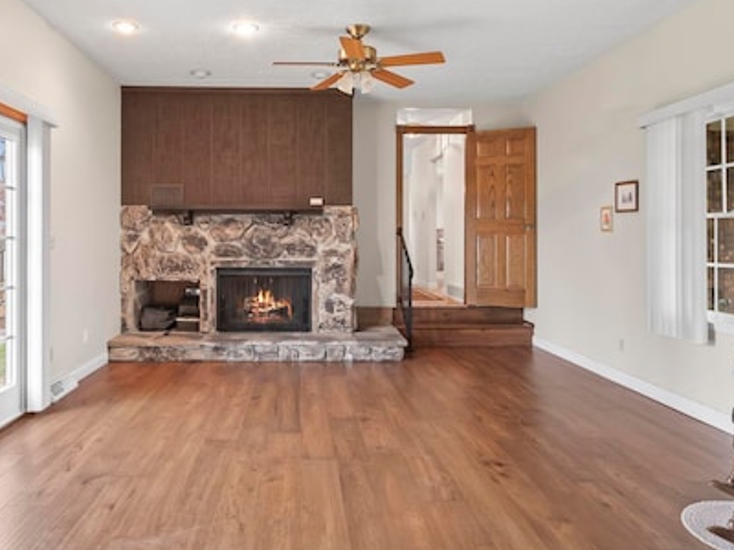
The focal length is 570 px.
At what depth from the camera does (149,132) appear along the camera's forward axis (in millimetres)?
6029

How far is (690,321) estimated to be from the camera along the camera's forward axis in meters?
4.29

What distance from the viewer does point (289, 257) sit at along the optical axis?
6.39 meters

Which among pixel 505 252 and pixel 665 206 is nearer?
pixel 665 206

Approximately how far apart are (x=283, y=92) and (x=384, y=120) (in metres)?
1.43

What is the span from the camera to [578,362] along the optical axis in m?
6.00

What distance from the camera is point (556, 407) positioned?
451 centimetres

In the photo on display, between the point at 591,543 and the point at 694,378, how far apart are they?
7.60 ft

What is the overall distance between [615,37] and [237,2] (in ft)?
10.1

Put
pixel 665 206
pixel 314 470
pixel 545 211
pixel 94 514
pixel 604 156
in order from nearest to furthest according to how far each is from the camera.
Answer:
pixel 94 514
pixel 314 470
pixel 665 206
pixel 604 156
pixel 545 211

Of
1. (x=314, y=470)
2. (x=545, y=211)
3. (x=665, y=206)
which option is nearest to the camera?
(x=314, y=470)

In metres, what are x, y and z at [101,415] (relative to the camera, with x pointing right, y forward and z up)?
(-1.89, 4.00, -0.99)

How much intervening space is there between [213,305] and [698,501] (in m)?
4.71

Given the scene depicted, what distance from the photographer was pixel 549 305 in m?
6.66

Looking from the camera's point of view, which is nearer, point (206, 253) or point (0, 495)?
point (0, 495)

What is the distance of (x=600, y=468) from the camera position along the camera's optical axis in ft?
11.0

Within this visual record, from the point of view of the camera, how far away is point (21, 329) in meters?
3.92

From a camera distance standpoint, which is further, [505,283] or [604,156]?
[505,283]

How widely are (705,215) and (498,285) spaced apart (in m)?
2.92

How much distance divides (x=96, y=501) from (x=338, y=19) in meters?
3.50

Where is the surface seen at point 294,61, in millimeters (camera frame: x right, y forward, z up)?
(-687, 5215, 2012)

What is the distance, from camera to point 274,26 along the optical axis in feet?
14.0

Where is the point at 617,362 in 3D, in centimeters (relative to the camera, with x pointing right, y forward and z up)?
(217, 533, -75)
